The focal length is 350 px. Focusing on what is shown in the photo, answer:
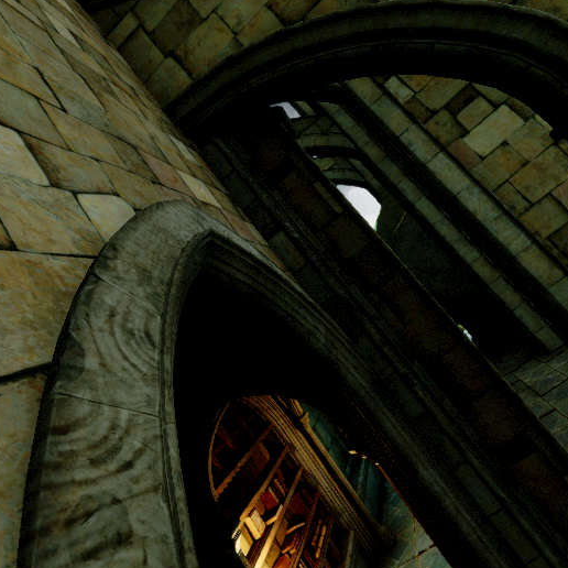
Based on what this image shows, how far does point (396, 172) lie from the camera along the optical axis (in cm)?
1157

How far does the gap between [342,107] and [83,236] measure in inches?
496

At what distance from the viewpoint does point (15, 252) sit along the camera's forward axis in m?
1.09

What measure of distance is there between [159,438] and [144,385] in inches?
6.3

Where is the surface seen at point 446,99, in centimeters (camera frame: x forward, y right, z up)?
(730, 350, 401)

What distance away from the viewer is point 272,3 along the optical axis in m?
4.01

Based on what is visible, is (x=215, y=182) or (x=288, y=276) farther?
(x=215, y=182)

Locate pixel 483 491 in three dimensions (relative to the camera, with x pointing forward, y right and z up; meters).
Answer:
(3.54, 1.91, -1.97)

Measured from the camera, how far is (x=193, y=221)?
7.72ft

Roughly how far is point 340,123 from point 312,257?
9.90 m

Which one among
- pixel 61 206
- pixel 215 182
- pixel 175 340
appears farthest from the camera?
pixel 215 182

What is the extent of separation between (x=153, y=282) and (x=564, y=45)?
168 inches

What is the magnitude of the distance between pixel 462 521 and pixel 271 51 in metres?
5.33

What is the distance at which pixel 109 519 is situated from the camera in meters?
0.77

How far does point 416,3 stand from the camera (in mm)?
3482

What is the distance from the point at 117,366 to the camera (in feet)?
3.43

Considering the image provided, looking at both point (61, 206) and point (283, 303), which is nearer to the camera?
point (61, 206)

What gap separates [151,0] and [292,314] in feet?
15.4

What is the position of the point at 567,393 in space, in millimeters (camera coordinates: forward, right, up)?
(8350, 6545, -2480)

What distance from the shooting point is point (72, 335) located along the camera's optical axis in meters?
0.99

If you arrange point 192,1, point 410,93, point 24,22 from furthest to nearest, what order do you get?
1. point 410,93
2. point 192,1
3. point 24,22

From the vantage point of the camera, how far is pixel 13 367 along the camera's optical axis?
0.88 m
